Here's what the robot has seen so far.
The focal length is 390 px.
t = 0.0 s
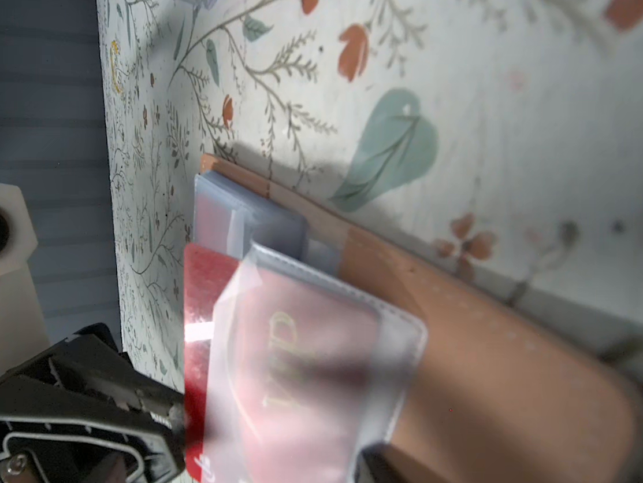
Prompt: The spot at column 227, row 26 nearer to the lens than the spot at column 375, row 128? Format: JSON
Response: {"result": false}

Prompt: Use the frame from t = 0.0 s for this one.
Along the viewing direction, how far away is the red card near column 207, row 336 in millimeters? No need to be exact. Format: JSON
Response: {"result_mm": 110}

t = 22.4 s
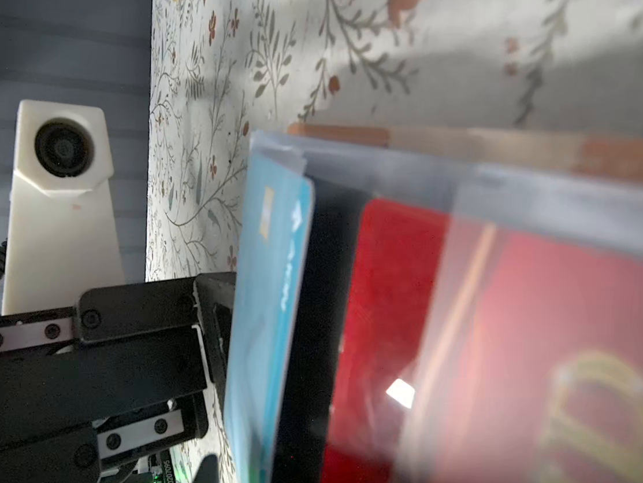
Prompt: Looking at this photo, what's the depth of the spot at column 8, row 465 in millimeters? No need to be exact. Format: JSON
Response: {"result_mm": 109}

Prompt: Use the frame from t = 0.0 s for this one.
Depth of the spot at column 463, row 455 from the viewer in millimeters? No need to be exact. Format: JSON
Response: {"result_mm": 74}

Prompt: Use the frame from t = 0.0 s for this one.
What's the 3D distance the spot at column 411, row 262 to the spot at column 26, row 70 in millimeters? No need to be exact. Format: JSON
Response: {"result_mm": 640}

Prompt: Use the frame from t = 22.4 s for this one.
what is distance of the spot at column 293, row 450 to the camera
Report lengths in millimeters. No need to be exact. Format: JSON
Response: {"result_mm": 88}

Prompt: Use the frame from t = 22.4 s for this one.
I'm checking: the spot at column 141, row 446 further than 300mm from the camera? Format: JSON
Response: {"result": false}

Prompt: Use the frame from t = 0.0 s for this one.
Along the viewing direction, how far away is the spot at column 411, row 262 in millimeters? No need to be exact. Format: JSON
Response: {"result_mm": 83}

